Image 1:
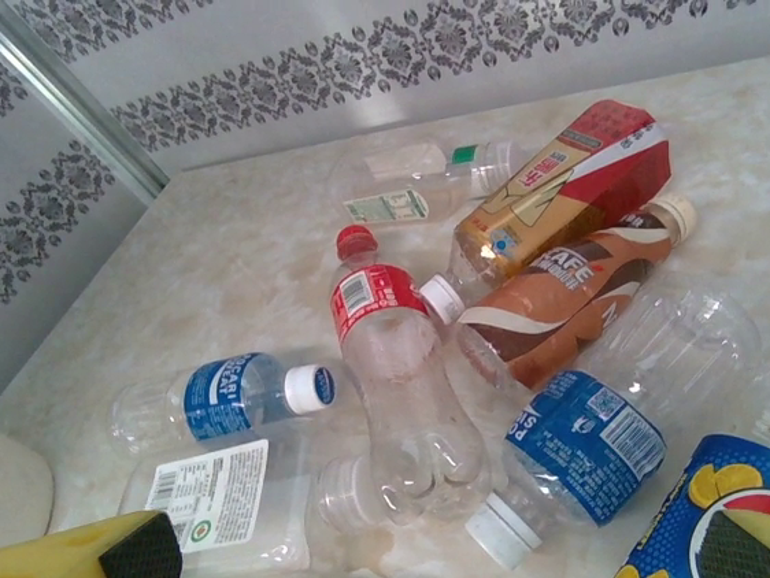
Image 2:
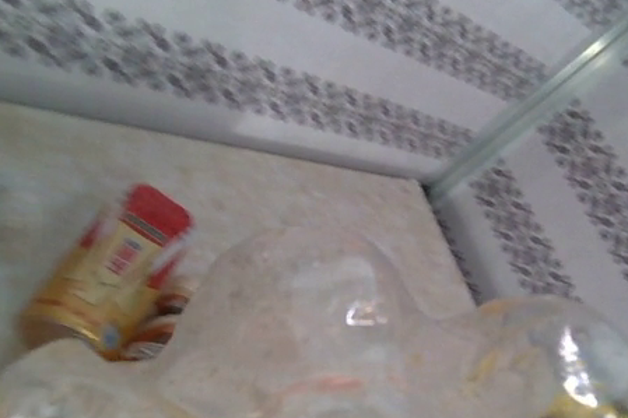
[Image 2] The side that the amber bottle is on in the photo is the left.
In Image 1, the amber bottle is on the right.
